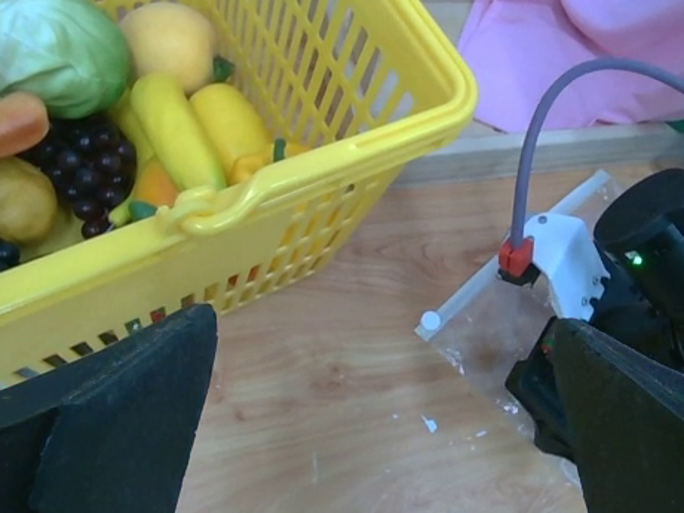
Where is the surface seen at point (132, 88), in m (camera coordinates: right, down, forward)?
(-0.145, -0.118, 0.413)

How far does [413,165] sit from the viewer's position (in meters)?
0.493

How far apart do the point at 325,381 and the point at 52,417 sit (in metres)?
0.373

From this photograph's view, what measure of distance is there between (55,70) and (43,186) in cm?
8.1

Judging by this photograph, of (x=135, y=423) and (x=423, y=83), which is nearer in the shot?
(x=135, y=423)

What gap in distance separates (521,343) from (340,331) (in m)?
0.156

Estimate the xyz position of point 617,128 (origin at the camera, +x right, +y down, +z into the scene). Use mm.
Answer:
(265, -123, 536)

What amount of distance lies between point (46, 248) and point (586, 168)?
0.492 m

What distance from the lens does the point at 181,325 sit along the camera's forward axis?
0.131m

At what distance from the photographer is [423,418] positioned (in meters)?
0.447

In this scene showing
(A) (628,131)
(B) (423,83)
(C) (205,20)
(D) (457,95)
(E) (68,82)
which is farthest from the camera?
(A) (628,131)

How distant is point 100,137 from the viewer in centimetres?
43.4

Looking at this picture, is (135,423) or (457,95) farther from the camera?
(457,95)

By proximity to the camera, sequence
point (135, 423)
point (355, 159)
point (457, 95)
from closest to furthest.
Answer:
point (135, 423) → point (355, 159) → point (457, 95)

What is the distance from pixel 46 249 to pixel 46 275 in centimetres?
24.9

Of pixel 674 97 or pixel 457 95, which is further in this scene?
pixel 674 97

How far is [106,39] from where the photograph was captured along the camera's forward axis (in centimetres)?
40.7

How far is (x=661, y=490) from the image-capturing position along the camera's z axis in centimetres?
8.7

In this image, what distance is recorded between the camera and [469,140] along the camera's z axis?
1.633 ft

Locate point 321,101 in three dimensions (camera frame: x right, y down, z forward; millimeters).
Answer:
(-15, -114, 428)

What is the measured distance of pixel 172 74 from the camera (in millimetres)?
458

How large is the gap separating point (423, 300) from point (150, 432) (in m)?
0.389

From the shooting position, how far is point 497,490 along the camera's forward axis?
0.434 m
